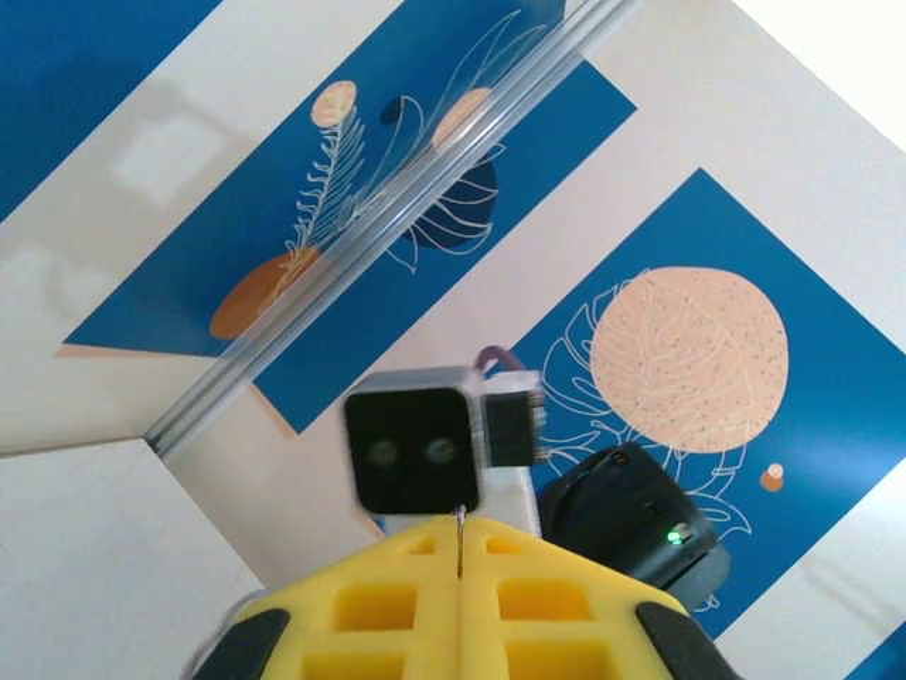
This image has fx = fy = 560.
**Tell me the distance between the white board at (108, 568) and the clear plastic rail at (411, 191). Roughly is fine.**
approx. 53 cm

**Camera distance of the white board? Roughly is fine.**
approx. 50 cm

